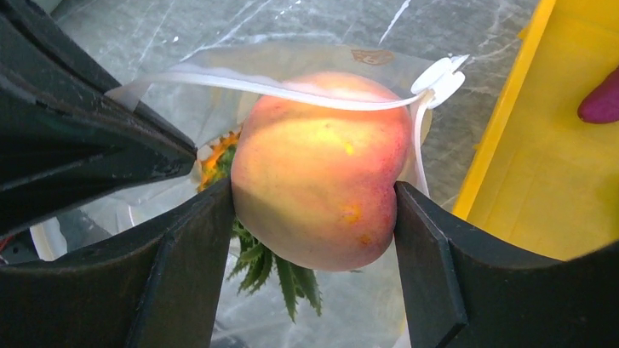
Looking at this photo directly, which side of the picture is the yellow tray located at x=550, y=161 on, right or left?
A) left B) right
B)
Would lifting the yellow tray located at x=550, y=161 straight up in the picture leave it on the right side of the image?
A) no B) yes
B)
